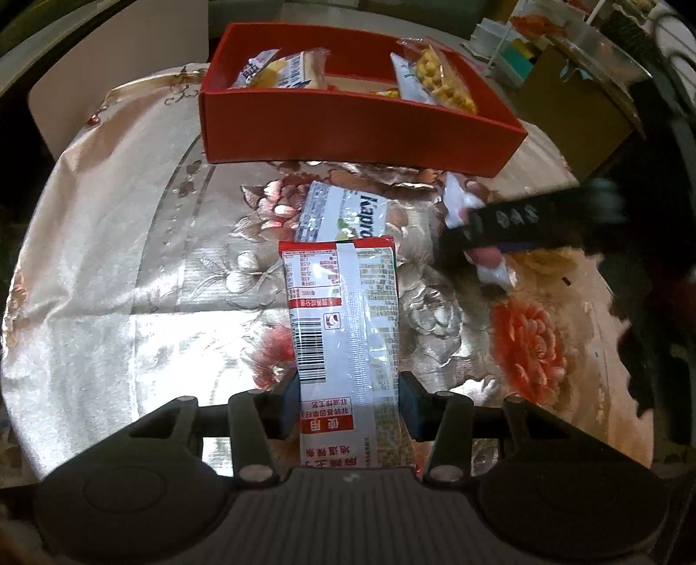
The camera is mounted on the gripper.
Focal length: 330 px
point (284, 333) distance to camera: 0.190 m
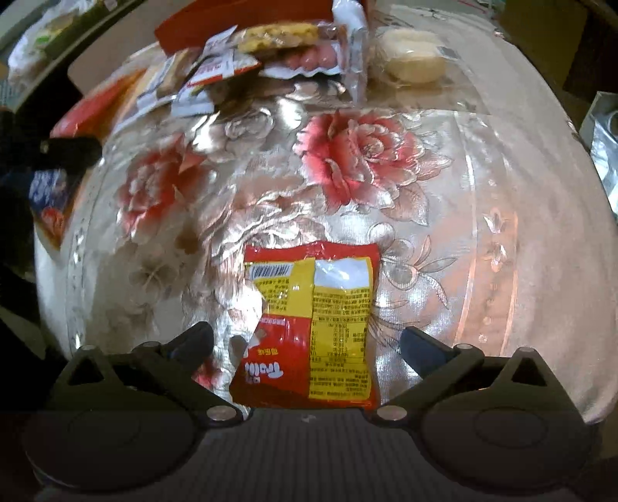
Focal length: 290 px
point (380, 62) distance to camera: 0.183 m
